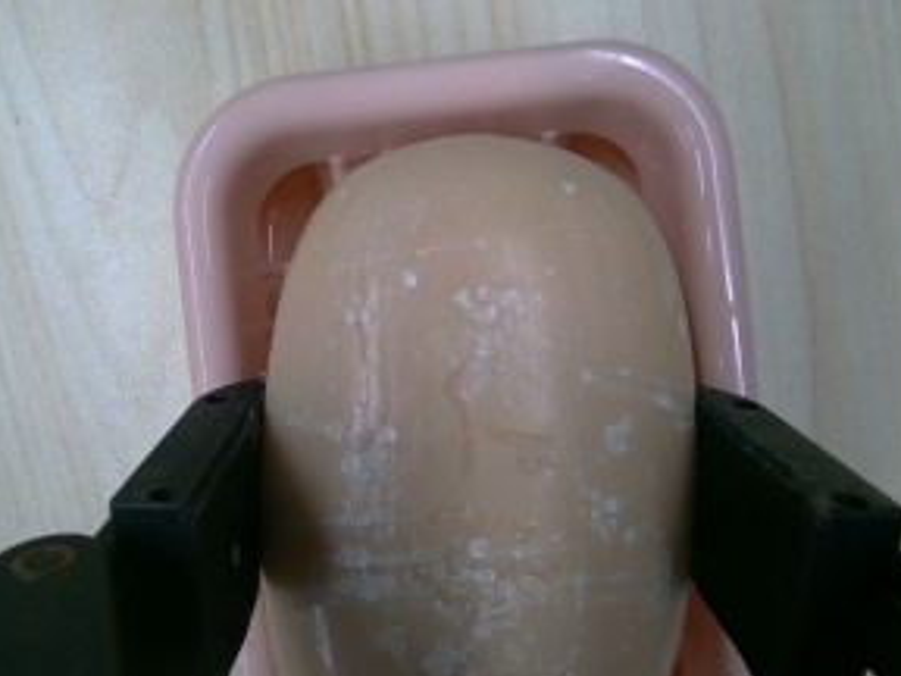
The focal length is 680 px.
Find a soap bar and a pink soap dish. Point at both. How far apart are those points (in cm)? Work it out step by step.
Soap bar: at (480, 389), depth ≈ 7.1 cm
Pink soap dish: at (595, 98), depth ≈ 10.3 cm
Difference across the image ≈ 4.8 cm
Depth difference = 10.3 - 7.1 = 3.2 cm
Straight-line distance = sqrt(difference across the image^2 + depth difference^2) = sqrt(4.8^2 + 3.2^2) = 5.8 cm
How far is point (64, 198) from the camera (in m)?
0.136
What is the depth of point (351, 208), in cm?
7.9
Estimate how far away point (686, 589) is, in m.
0.081
